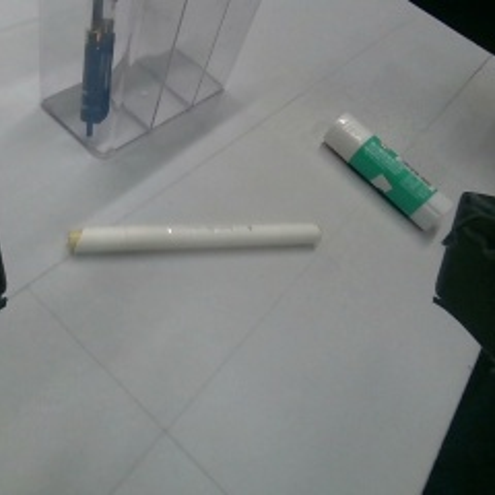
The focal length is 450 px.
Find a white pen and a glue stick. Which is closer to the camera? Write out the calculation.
White pen: pixel (124, 238), depth ≈ 23.2 cm
Glue stick: pixel (413, 194), depth ≈ 29.7 cm
Compare the depths: 23.2 < 29.7
Answer: white pen
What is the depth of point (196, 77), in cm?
28.7
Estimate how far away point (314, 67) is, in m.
0.386
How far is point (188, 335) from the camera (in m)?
0.221
